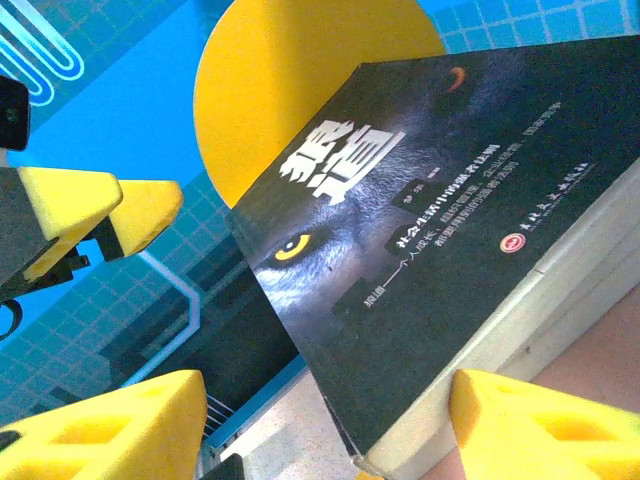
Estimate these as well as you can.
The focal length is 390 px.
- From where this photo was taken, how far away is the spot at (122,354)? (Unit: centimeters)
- Estimated at 69.2 cm.
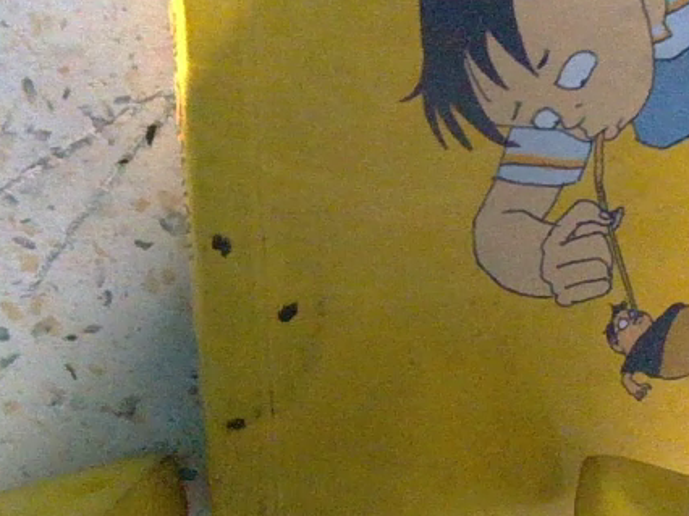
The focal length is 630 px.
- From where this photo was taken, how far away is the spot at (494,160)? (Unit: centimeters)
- Estimated at 8.4 cm.
